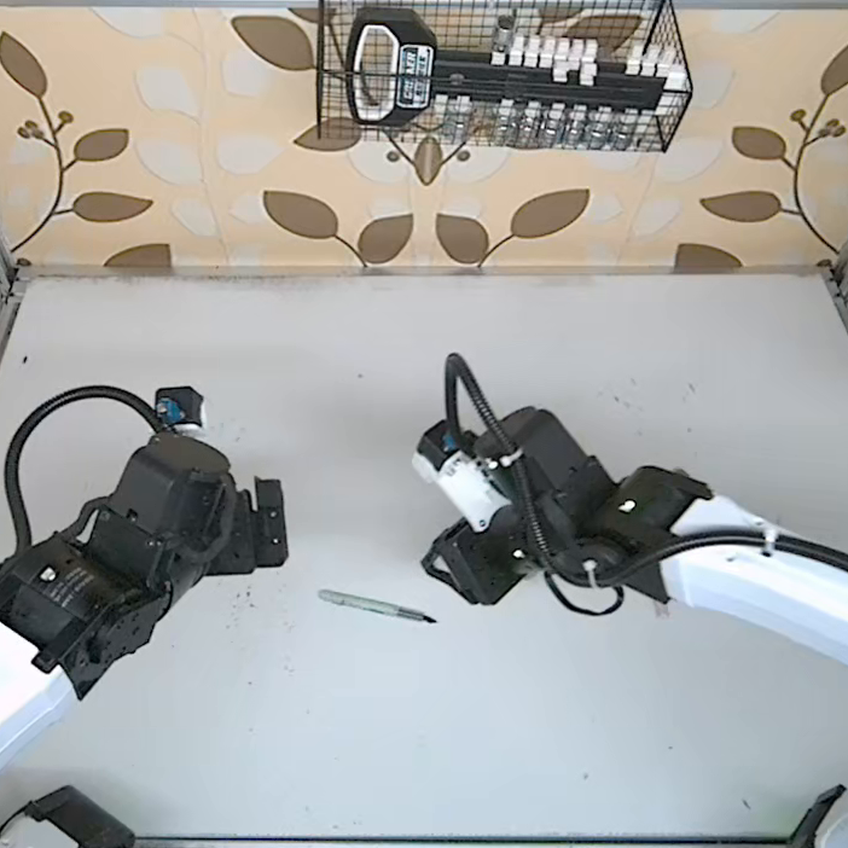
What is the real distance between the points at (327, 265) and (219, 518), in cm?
70.7
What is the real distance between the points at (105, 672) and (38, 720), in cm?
5.4
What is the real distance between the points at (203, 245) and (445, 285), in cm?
33.8
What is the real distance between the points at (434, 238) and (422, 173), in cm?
11.1
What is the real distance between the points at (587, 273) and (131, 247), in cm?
63.5
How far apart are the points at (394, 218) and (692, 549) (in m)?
0.726
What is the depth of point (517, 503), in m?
0.649
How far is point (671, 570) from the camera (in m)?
0.568
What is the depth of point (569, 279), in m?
1.214
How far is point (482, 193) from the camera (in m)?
1.158
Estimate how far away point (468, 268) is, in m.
1.253
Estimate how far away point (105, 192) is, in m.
1.159
